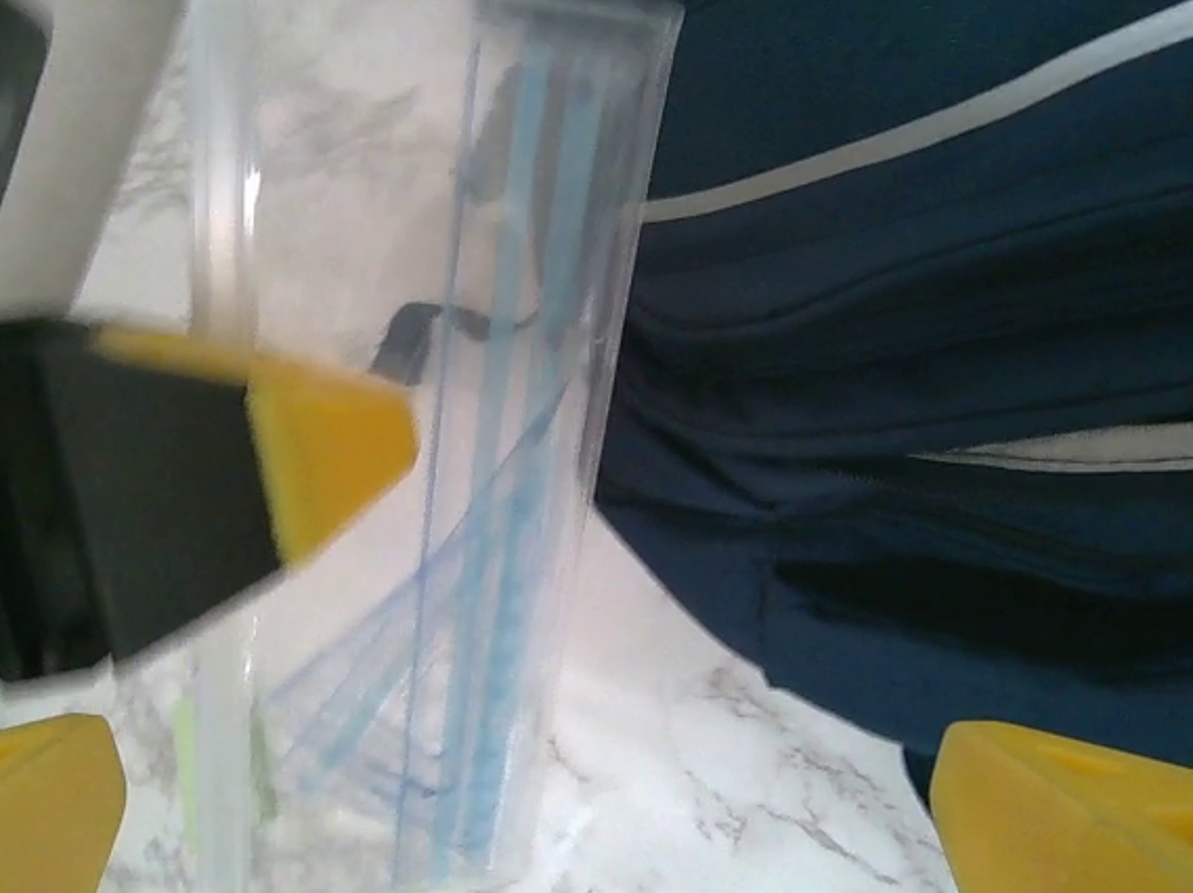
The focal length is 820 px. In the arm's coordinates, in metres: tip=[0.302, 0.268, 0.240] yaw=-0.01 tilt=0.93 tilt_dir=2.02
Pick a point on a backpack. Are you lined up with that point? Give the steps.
Backpack: at (896, 458)
Spot straight below the gripper: (870, 731)
Offset right in the picture: about 0.031 m
Offset up in the picture: about 0.062 m
Picture right, in the arm's axes = (cos(yaw), sin(yaw)) = (cos(-0.01), sin(-0.01)) = (1.000, -0.010)
Picture up, in the arm's axes = (-sin(yaw), cos(yaw)) = (0.010, 1.000)
Move = offset right * picture right + offset up * picture up = 0.031 * (1.000, -0.010) + 0.062 * (0.010, 1.000) = (0.032, 0.062) m
Target = tip + move = (0.302, 0.268) + (0.032, 0.062) = (0.334, 0.330) m
Distance to move = sqrt(0.032^2 + 0.062^2) = 0.070 m
Lined up (within 0.02 m)? 0.070 >= 0.02, so no
